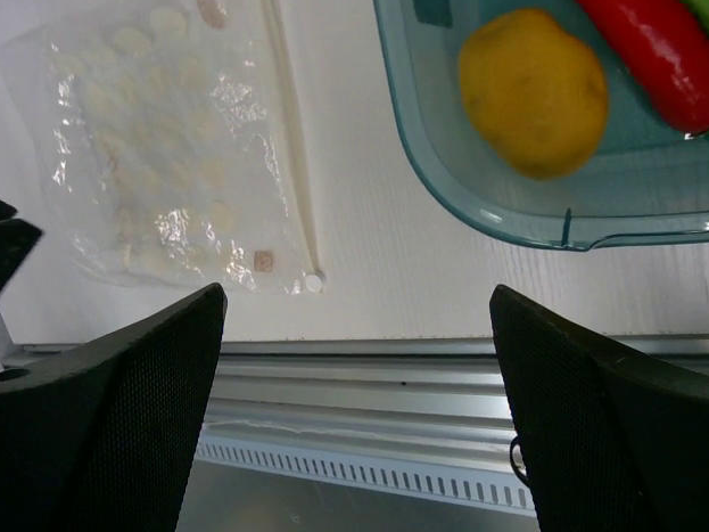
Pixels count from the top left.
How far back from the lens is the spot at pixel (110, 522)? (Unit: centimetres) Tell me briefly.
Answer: It's about 8.3 centimetres away.
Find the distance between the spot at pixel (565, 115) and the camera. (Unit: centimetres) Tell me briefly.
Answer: Roughly 22.0 centimetres.
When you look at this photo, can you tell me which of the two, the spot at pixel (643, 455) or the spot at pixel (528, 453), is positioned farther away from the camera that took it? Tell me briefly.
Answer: The spot at pixel (528, 453) sits farther back.
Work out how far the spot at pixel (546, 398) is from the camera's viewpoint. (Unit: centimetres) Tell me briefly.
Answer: Approximately 10.4 centimetres.
